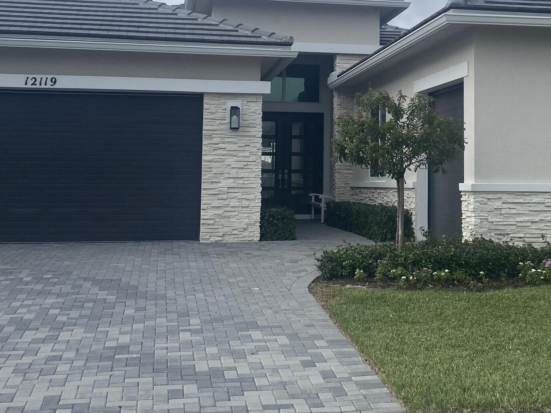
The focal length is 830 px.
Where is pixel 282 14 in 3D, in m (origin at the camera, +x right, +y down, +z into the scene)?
(0.19, -4.79, 20.38)

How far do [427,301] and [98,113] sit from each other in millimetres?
7649

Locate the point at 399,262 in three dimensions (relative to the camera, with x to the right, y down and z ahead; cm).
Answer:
(163, 73, 1084)

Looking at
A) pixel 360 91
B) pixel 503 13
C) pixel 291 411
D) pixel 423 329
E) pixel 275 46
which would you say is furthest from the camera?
pixel 360 91

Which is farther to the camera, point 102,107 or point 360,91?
point 360,91

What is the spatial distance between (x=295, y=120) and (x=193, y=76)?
7.23m

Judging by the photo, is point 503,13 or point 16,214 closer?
point 503,13

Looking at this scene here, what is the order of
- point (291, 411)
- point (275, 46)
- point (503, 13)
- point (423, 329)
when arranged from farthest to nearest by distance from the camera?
point (275, 46) → point (503, 13) → point (423, 329) → point (291, 411)

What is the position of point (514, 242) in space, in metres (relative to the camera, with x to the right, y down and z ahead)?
(3.62, 0.54, 12.29)

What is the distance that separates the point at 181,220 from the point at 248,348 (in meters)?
7.30

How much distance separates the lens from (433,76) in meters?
14.2

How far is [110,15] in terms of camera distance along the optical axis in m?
15.1

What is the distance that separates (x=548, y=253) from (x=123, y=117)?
24.9ft

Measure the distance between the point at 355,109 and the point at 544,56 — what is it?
798 cm

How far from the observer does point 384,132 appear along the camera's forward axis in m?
11.8

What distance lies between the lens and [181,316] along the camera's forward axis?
894 centimetres

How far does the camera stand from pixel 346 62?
2043 cm

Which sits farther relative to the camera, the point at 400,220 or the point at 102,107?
the point at 102,107

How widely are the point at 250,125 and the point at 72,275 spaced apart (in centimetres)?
474

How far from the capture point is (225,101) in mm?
14707

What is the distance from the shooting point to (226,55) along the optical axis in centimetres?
1444

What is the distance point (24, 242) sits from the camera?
1445 centimetres

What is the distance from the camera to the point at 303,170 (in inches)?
858
